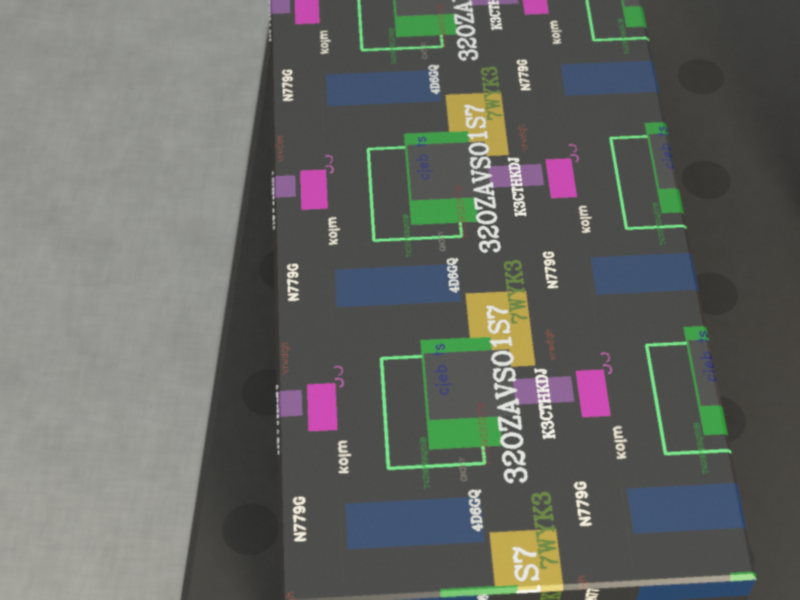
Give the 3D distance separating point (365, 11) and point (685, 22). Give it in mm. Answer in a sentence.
The distance is about 101 mm.
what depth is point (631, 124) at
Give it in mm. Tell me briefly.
Approximately 345 mm.
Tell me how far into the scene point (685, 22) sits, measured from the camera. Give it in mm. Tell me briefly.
About 417 mm from the camera.
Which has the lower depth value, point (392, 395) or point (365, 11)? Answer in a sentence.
Point (392, 395) sits closer.
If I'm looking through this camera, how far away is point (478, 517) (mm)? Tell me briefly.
About 293 mm from the camera.
